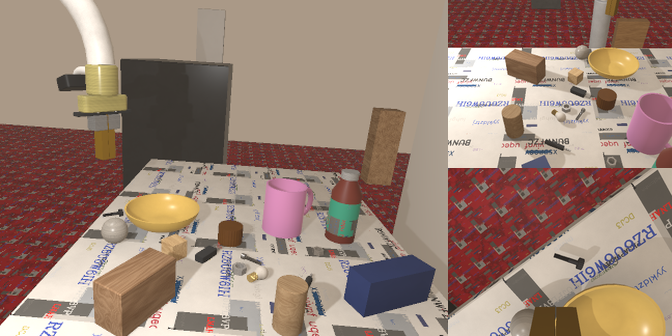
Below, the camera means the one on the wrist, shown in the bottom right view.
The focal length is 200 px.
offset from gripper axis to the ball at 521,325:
1.6 inches left, 2.5 inches down.
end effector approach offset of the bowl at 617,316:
4.7 inches.
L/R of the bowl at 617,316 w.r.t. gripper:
Right.
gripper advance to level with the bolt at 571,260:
4.4 inches.
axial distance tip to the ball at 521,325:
3.4 inches.
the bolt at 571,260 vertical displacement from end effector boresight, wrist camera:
0.3 inches up.
